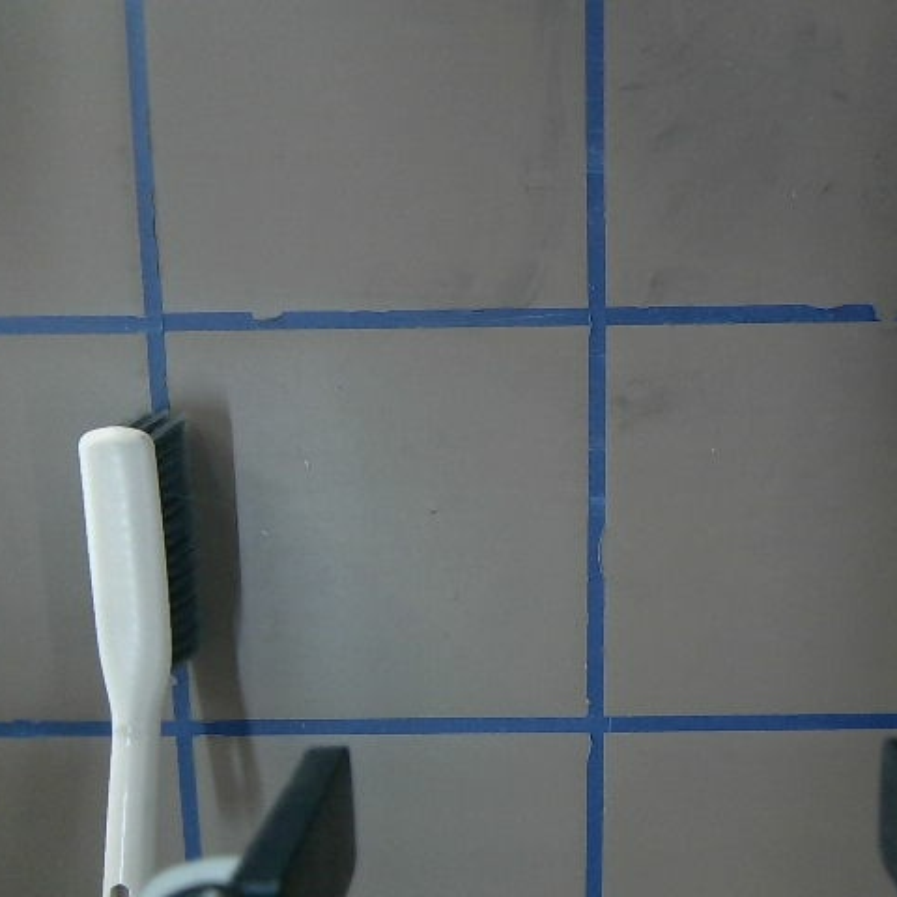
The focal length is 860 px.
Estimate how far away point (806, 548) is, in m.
0.496
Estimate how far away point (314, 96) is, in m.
0.459
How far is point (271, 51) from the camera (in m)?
0.455
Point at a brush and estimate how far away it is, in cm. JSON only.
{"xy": [129, 466], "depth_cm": 43.0}
